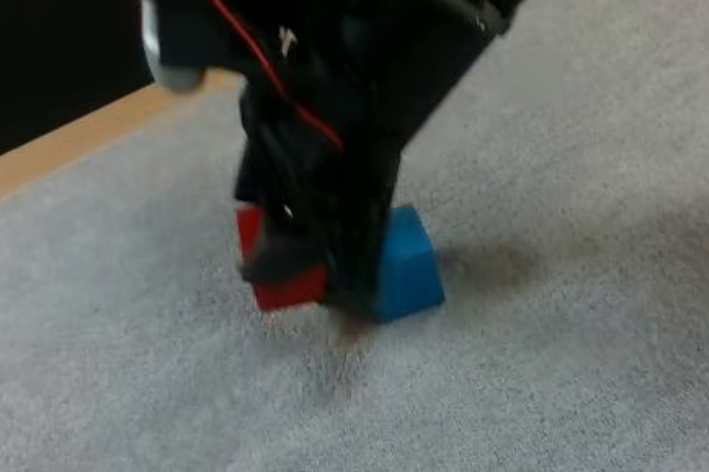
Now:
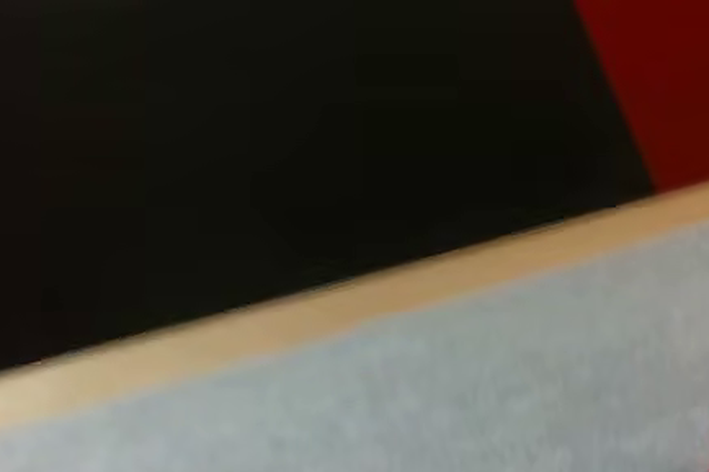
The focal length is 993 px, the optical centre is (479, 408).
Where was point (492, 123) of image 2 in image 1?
out of view
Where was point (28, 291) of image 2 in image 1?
out of view
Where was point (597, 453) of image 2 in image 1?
hidden
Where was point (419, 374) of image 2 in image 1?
[103, 194]
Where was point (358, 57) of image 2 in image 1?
out of view
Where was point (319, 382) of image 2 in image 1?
[7, 222]
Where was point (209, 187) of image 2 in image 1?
out of view
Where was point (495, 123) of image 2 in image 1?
out of view
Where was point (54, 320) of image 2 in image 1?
out of view
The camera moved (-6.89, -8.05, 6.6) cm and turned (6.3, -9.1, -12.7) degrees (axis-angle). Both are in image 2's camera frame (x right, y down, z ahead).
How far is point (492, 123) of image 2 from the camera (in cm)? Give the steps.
In image 1: out of view, so can't triangulate
Depth ≈ 86.6 cm
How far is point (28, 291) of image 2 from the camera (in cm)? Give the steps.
In image 1: out of view, so can't triangulate
Depth ≈ 79.6 cm
